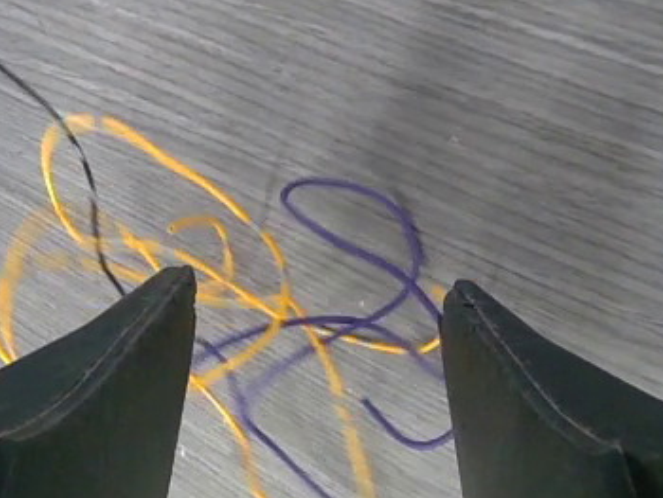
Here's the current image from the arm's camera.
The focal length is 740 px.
The nearer to the camera, of the surface at (x=165, y=33) and the surface at (x=510, y=53), is the surface at (x=510, y=53).
In terms of distance to the camera, between the surface at (x=451, y=336) and the surface at (x=427, y=141) the larger belongs to the surface at (x=427, y=141).
When the surface at (x=610, y=167) and the surface at (x=76, y=373) are compared by camera distance, the farther is the surface at (x=610, y=167).
The photo places the surface at (x=99, y=396) at a depth of 3.6 in.
The actual distance between the surface at (x=76, y=373) and the surface at (x=99, y=396) is close to 0.2 in.
